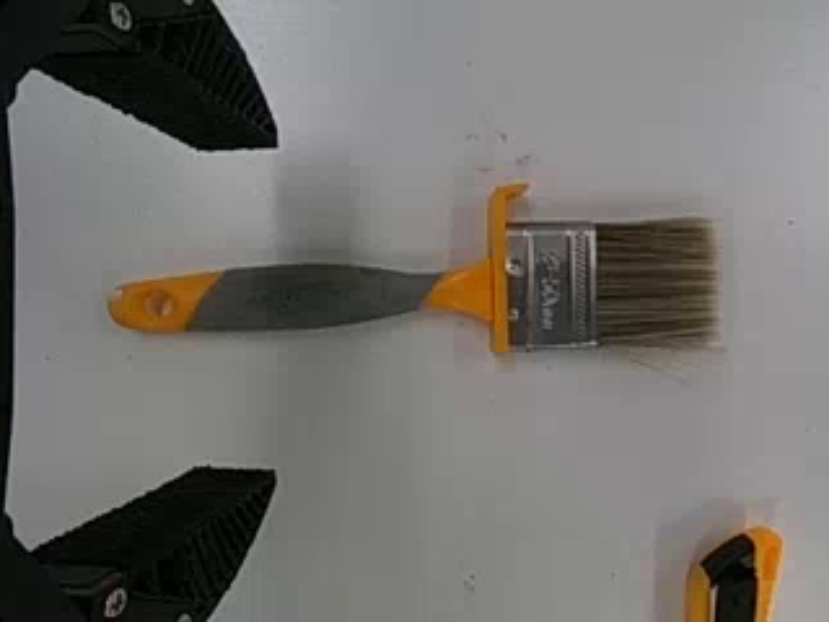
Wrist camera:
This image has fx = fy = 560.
Pulling the heavier metal ferrule to centre it in the picture: is the trailing edge its left or right side?
[a] right
[b] left
[a] right
If I flick the heavier metal ferrule sideways toward whichever left-or-right border of the image is closest, does it go left or right?
[a] left
[b] right
[b] right
